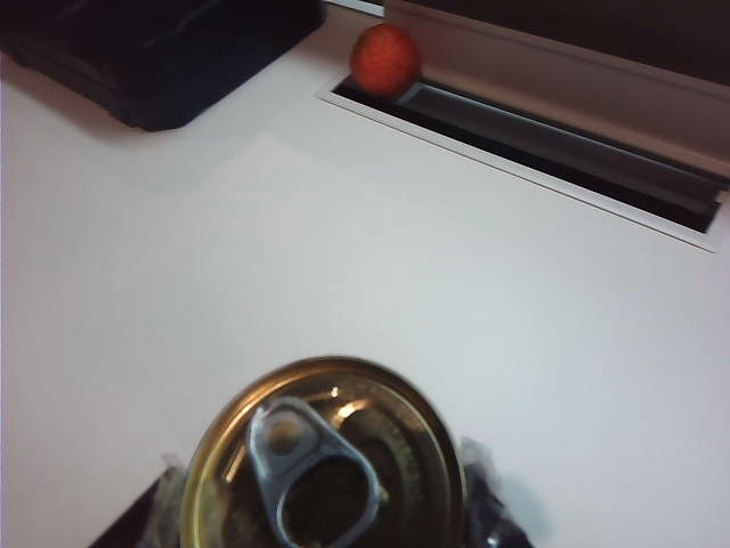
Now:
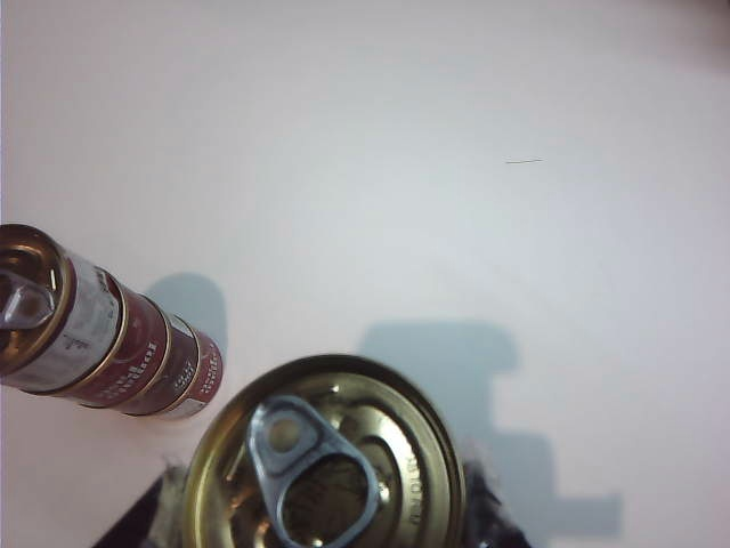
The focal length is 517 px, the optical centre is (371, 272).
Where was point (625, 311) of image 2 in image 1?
out of view
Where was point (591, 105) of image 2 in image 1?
out of view
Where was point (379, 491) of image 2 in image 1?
moved
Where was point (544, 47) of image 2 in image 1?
out of view
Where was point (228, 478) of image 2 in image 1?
on the gripper
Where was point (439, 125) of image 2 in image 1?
[677, 378]
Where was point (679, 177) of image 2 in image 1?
out of view
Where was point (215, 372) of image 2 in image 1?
out of view
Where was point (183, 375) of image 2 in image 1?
out of view
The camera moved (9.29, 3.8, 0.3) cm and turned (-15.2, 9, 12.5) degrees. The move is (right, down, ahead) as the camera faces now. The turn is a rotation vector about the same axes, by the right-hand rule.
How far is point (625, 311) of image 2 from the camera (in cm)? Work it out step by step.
In image 1: out of view, so can't triangulate
Depth ≈ 29.8 cm
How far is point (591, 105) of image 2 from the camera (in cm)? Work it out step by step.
In image 1: out of view, so can't triangulate
Depth ≈ 34.6 cm
